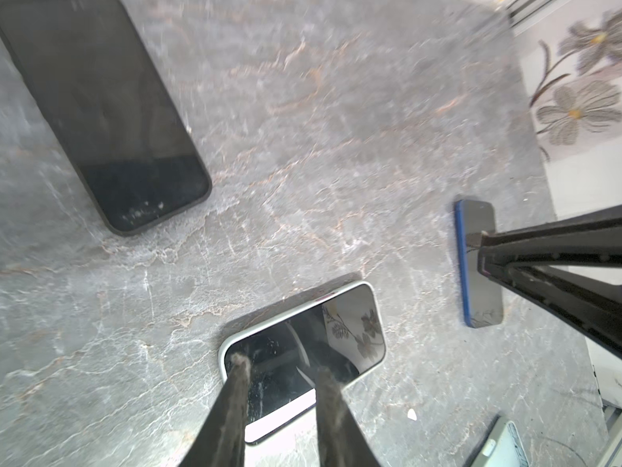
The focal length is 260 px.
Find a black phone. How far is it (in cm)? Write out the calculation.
Position in the image: (72, 40)
Endpoints: (49, 125), (156, 70)
Size in the image = √((156 − 49)² + (125 − 70)²) = 120 px
Physical size ≈ 7.5 cm
Distance = focal length × physical size ÷ size in the image = 260 × 7.5 ÷ 120 = 16.2 cm
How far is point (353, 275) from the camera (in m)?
0.26
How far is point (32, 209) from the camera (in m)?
0.16
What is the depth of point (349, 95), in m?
0.28
